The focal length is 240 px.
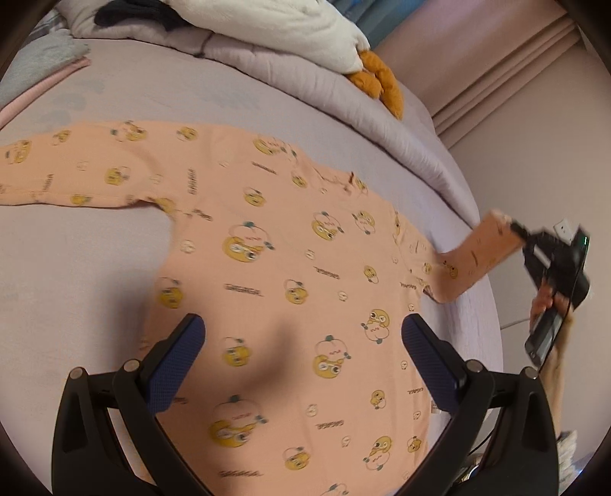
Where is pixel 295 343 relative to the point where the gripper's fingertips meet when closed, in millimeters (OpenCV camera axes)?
(-11, 52, 79)

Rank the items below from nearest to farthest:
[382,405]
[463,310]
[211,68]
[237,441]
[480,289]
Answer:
[237,441] → [382,405] → [211,68] → [463,310] → [480,289]

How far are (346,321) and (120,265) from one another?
236mm

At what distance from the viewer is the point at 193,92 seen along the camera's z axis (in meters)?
0.29

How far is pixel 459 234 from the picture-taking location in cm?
62.5

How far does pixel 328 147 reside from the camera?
40.8cm

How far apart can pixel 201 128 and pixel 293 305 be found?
25.6 centimetres

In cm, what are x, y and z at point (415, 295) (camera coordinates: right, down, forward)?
(17.5, 7.2, 34.5)

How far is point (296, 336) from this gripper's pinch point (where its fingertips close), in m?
0.10

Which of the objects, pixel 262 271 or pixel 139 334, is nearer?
pixel 139 334

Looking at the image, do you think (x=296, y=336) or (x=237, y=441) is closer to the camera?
(x=237, y=441)

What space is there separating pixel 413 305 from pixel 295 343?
0.21 meters

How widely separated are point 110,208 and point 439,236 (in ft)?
2.05

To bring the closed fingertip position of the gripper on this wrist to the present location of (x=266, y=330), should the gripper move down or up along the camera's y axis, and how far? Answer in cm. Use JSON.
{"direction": "down", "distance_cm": 3.6}

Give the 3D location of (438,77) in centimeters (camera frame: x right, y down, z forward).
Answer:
(74.6, -98.0, 89.7)

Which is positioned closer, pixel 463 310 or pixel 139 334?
pixel 139 334

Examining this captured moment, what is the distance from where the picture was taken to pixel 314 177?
0.34 meters

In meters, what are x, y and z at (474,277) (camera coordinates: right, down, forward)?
(0.296, 0.047, 0.339)

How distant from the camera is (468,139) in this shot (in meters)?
1.19

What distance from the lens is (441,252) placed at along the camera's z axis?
481mm

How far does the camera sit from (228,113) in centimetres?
30.8

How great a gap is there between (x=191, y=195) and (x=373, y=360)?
0.27 metres

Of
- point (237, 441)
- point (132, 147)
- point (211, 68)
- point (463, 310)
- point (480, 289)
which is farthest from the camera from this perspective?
point (480, 289)

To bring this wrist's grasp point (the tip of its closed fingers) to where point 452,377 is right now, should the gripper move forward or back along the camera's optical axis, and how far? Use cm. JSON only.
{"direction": "back", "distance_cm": 7.0}

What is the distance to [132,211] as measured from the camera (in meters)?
0.18

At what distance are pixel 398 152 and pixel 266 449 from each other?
0.63 meters

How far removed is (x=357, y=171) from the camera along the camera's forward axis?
16.65 inches
